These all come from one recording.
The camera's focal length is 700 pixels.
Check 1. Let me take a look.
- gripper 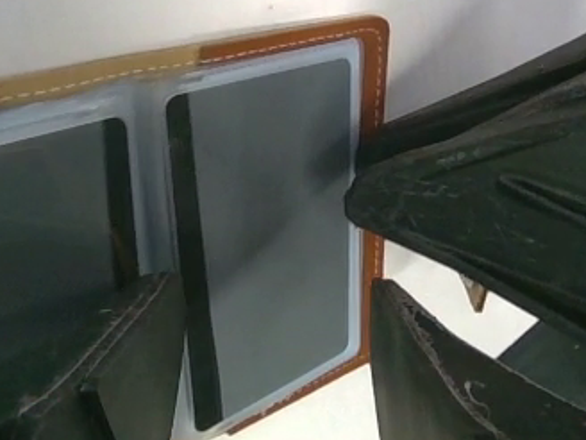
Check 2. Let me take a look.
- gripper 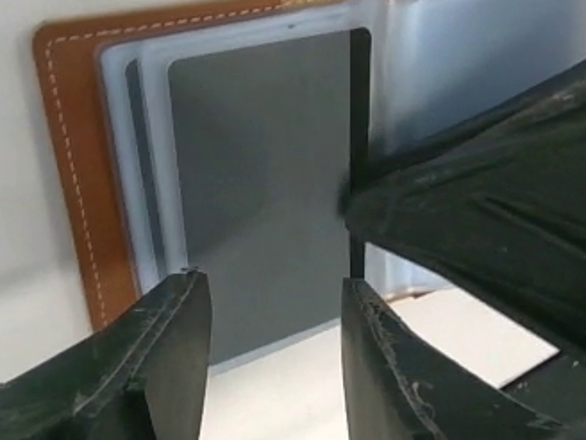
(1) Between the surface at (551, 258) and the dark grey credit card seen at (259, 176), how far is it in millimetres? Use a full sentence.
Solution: Taking depth into account, the dark grey credit card seen at (259, 176) and the surface at (551, 258) are 74 mm apart.
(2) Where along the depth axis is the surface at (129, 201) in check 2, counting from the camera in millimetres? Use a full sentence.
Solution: As far as I can tell, the surface at (129, 201) in check 2 is 166 mm from the camera.
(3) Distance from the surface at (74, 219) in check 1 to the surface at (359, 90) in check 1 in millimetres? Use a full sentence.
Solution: The distance from the surface at (359, 90) in check 1 to the surface at (74, 219) in check 1 is 79 mm.
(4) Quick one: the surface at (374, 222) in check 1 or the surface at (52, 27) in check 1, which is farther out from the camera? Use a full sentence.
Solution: Checking the surface at (52, 27) in check 1 against the surface at (374, 222) in check 1, the farther from the camera turns out to be the surface at (374, 222) in check 1.
